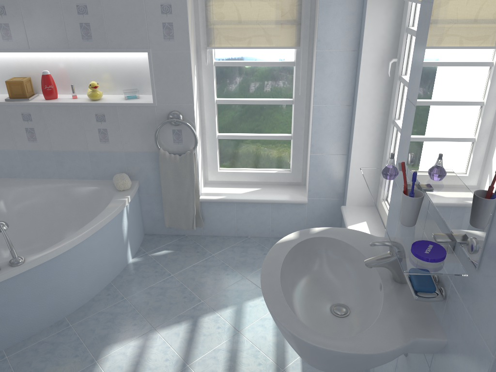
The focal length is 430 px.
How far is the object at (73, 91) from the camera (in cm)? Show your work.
Edges: (72, 84), (74, 99)
Physical span ≈ 10.1 cm
Span in the image = √((74 - 72)² + (99 - 84)²) = 15 px
Depth = focal length × physical span / span in the image = 430 × 10.1 / 15 = 289.5 cm
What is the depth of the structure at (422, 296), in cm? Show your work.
Edges: (404, 273), (445, 299)
Physical span ≈ 14.0 cm
Span in the image = √((445 - 404)² + (299 - 273)²) = 49 px
Depth = focal length × physical span / span in the image = 430 × 14.0 / 49 = 122.9 cm
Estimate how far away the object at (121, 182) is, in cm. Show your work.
Edges: (113, 181), (131, 181)
Physical span ≈ 12.5 cm
Span in the image = 131 - 113 = 18 px
Depth = focal length × physical span / span in the image = 430 × 12.5 / 18 = 298.6 cm
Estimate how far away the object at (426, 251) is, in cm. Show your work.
Edges: (411, 247), (446, 256)
Physical span ≈ 9.1 cm
Span in the image = √((446 - 411)² + (256 - 247)²) = 36 px
Depth = focal length × physical span / span in the image = 430 × 9.1 / 36 = 108.7 cm
